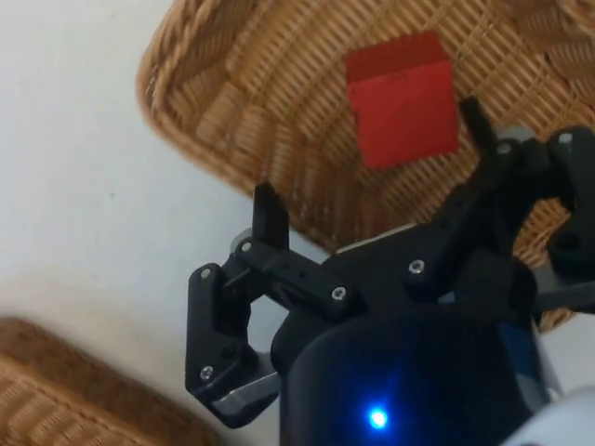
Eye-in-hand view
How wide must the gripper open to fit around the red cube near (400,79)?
4.7 centimetres
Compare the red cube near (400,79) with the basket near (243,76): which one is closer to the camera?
the red cube
